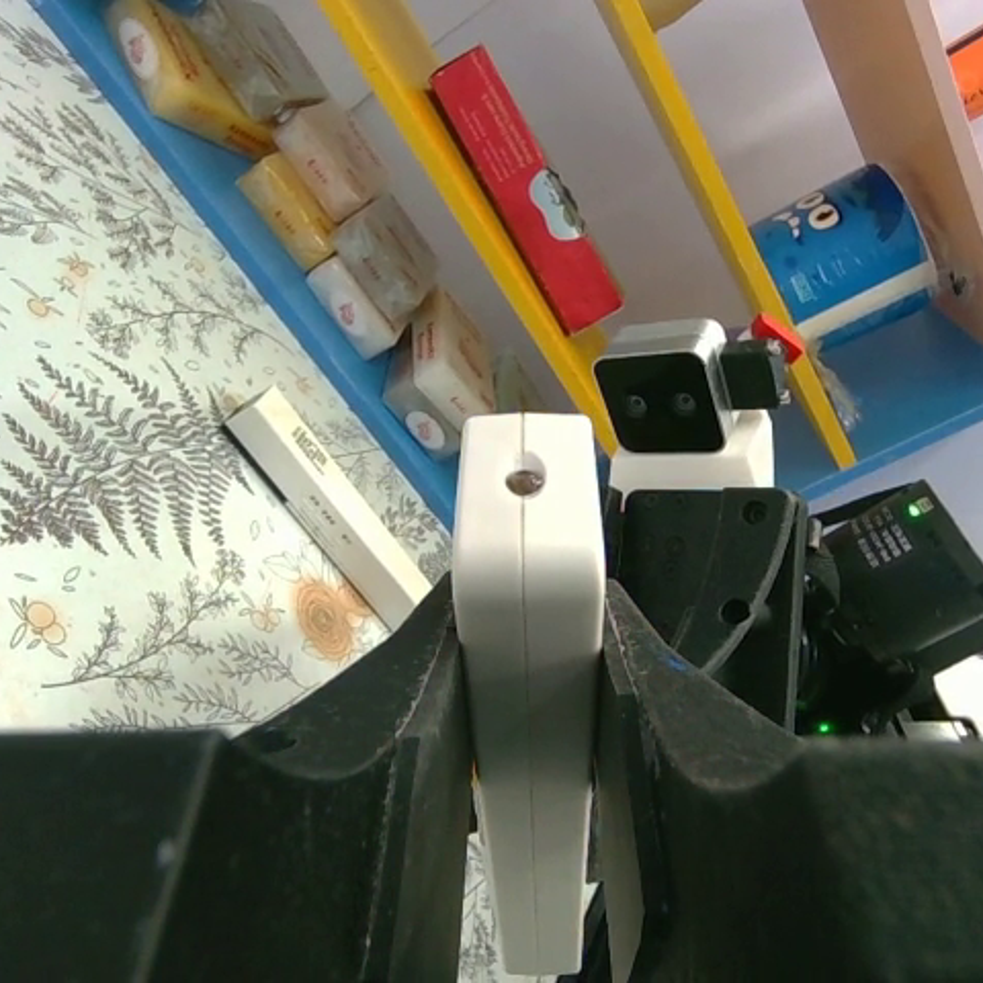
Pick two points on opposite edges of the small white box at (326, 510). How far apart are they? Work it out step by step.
Real size ≈ 3.4 cm
Edge pixels: (305, 527), (355, 488)
Apparent size = √((355 − 305)² + (527 − 488)²) = 63 px
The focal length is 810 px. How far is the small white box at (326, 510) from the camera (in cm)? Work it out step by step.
Depth = focal length × real size / apparent size = 810 × 3.4 / 63 = 43.7 cm
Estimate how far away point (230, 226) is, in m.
0.48
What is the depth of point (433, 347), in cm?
55.9
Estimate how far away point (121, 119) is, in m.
0.45
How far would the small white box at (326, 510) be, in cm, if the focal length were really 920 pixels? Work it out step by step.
Depth = focal length × real size / apparent size = 920 × 3.4 / 63 = 49.7 cm
